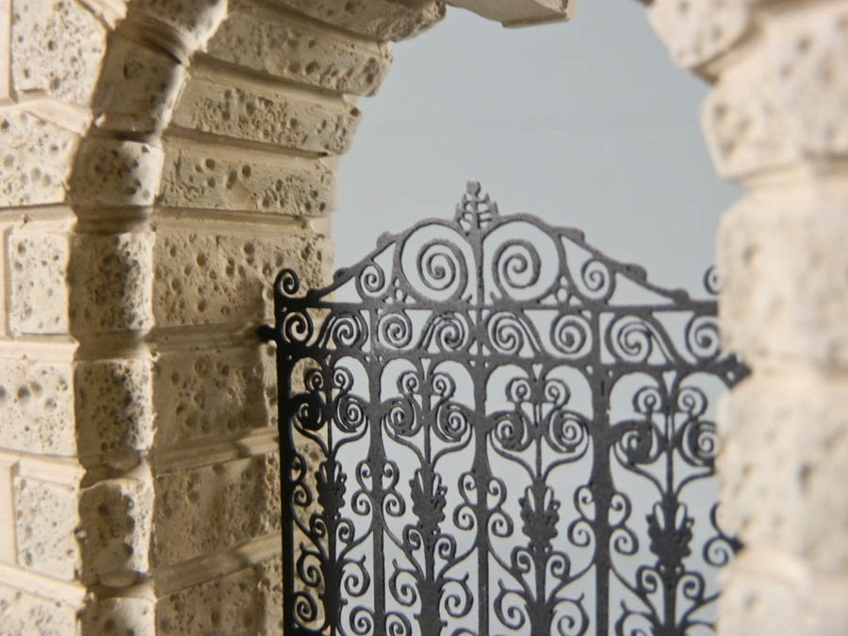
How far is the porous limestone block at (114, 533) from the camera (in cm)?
28.2
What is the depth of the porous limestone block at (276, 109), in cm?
31.0
